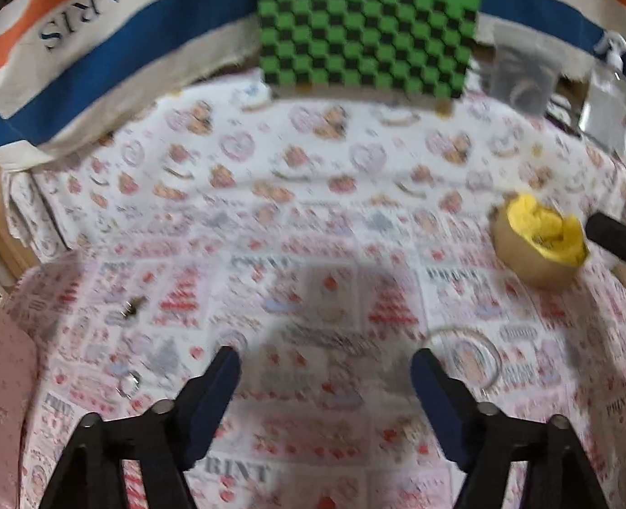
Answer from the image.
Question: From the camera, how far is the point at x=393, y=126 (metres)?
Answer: The range from the camera to the point at x=393, y=126 is 0.239 m.

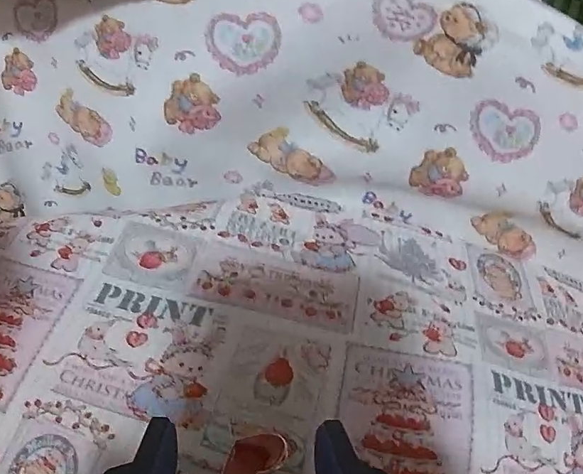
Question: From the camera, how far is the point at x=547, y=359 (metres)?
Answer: The range from the camera to the point at x=547, y=359 is 0.176 m.

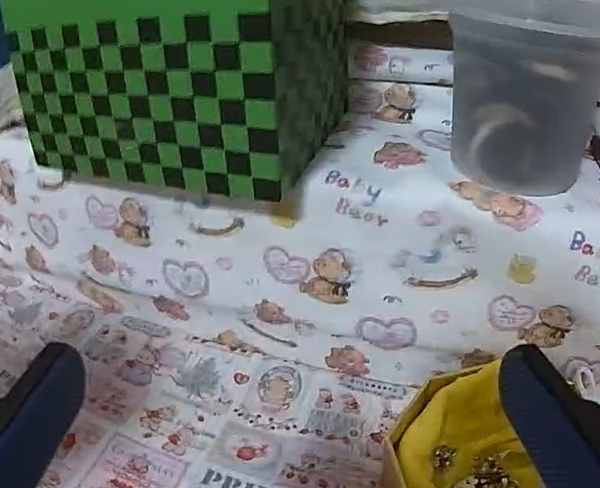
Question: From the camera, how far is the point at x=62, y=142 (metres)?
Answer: The range from the camera to the point at x=62, y=142 is 0.262 m.

